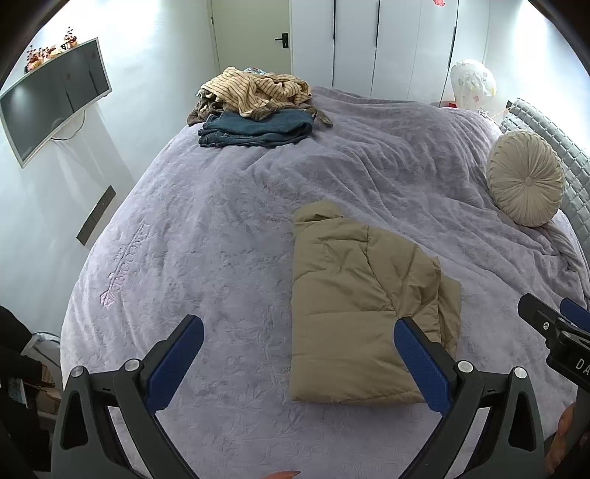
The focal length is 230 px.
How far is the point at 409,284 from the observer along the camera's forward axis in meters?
0.32

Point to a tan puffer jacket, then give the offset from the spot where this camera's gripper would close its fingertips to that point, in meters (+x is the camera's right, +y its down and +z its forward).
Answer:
(361,310), offset (0.092, 0.048, 0.181)

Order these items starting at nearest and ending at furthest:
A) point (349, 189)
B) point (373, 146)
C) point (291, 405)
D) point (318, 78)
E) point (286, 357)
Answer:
point (291, 405) < point (286, 357) < point (349, 189) < point (373, 146) < point (318, 78)

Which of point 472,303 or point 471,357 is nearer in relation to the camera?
point 471,357

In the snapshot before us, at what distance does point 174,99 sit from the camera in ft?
4.86

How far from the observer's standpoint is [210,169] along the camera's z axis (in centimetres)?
67.7

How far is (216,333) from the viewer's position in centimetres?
39.7

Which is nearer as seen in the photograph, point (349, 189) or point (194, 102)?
point (349, 189)

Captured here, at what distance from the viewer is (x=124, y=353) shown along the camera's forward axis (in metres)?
0.35

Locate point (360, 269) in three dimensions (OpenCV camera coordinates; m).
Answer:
(0.097, 0.026, 0.342)

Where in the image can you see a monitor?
(52, 100)

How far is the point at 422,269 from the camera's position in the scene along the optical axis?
327mm

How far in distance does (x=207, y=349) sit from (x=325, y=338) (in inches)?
9.08

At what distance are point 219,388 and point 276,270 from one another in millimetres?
260

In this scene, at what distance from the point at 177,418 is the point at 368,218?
603 millimetres

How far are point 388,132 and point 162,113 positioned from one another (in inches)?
68.73

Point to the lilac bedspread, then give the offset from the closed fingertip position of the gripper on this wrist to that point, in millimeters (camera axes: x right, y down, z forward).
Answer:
[221,236], offset (-171, -70, 366)

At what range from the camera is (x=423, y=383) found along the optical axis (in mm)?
74

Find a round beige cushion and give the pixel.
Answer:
(526, 184)

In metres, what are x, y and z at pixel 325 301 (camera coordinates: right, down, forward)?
(0.041, 0.072, 0.327)

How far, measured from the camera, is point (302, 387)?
0.28 metres
